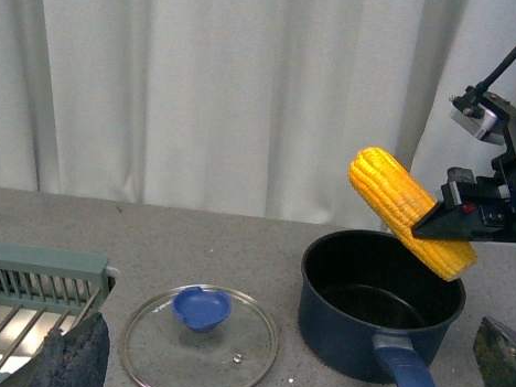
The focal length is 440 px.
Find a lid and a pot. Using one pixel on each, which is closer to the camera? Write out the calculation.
Lid: pixel (207, 364), depth: about 45.4 cm
Pot: pixel (376, 311), depth: about 53.2 cm
Depths: 45.4 < 53.2
Closer to the camera: lid
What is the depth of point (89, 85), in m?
0.623
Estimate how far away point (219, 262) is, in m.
0.607
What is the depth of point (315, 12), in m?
0.554
